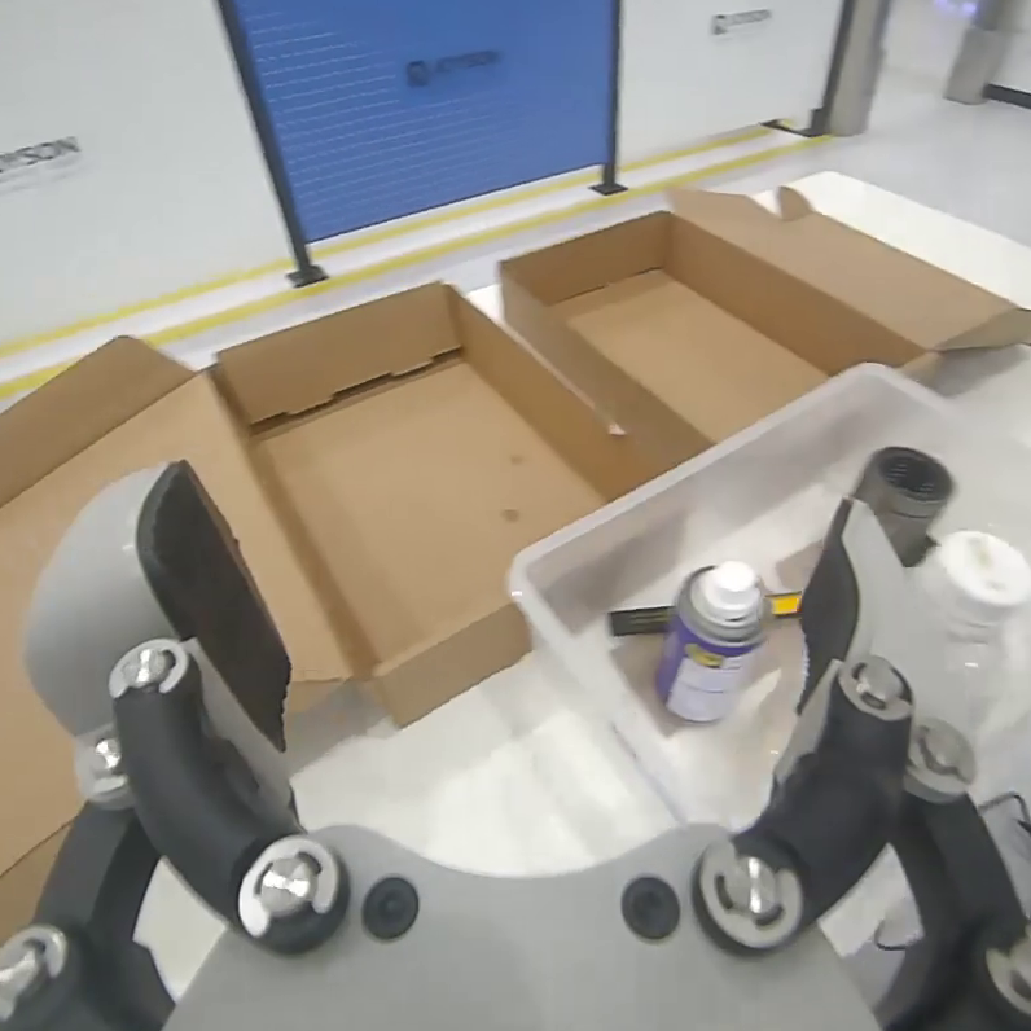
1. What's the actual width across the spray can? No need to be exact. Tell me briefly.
Approximately 0.04 metres.
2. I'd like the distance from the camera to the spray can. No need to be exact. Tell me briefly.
It's 0.28 metres away.
